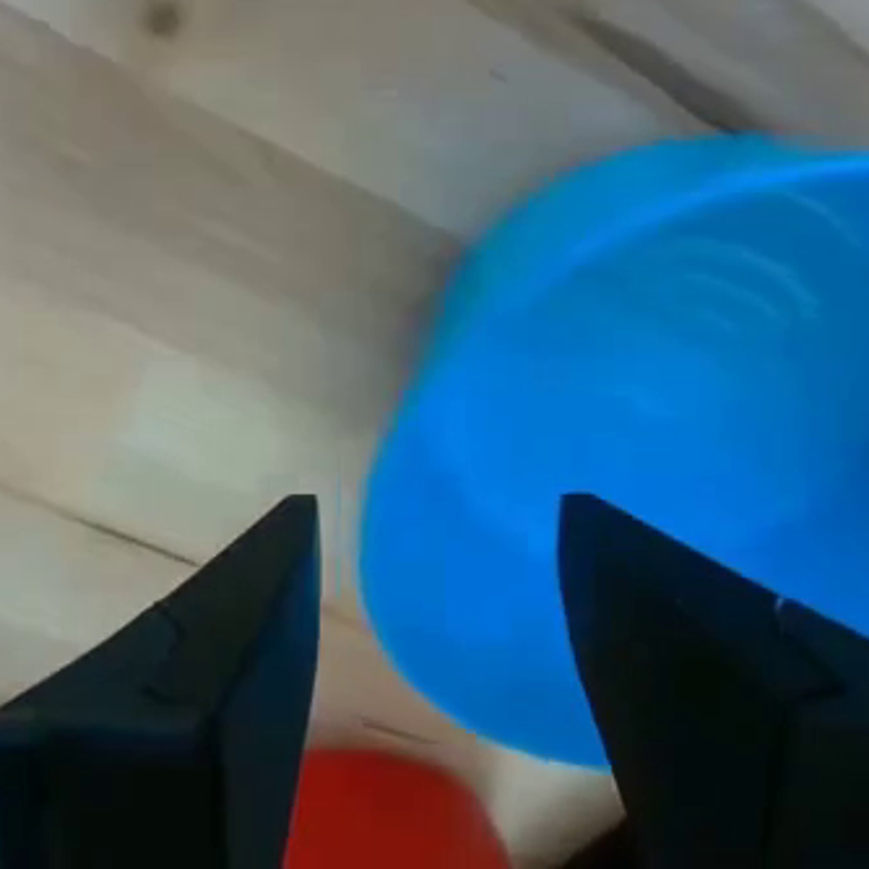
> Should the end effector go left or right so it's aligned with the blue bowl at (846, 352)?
Right.
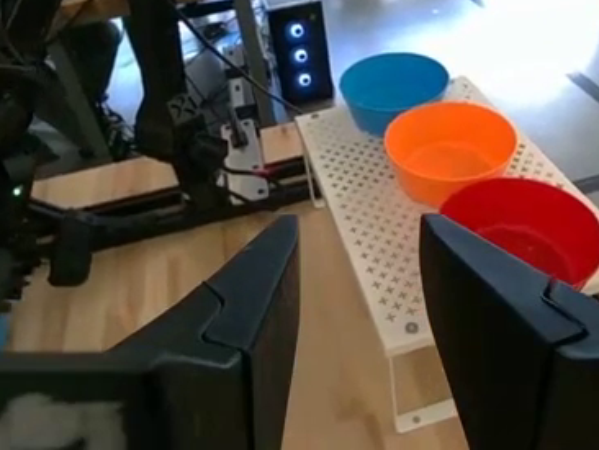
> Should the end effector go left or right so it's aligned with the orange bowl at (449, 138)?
Right.
